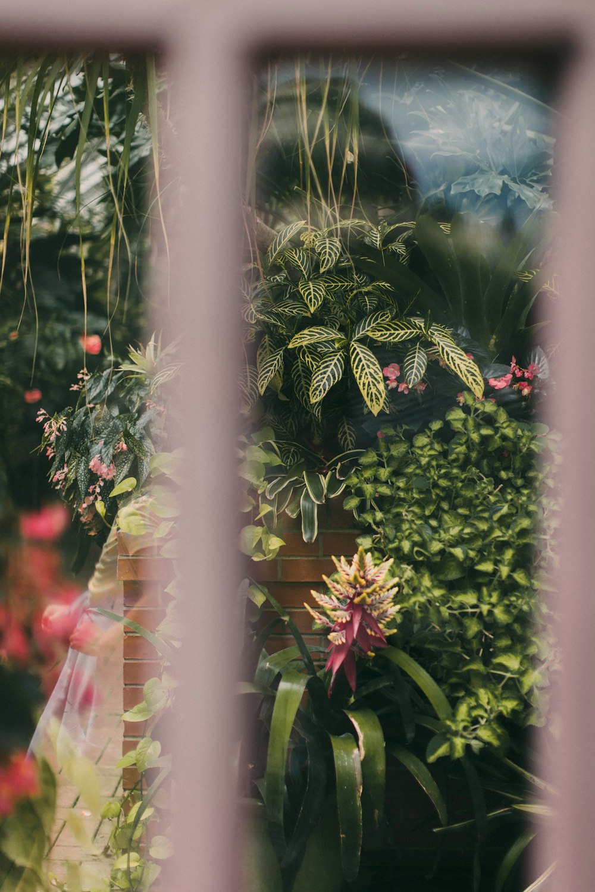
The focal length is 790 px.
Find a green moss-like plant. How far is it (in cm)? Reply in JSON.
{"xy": [466, 559], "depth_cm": 191.4}
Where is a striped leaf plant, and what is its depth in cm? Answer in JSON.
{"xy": [334, 333], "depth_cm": 204.2}
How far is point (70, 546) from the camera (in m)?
2.153
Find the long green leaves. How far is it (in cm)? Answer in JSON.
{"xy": [279, 753], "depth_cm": 176.5}
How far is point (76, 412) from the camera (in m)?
2.230
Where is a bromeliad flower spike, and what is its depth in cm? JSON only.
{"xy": [356, 610], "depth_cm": 182.9}
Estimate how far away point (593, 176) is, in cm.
107.7
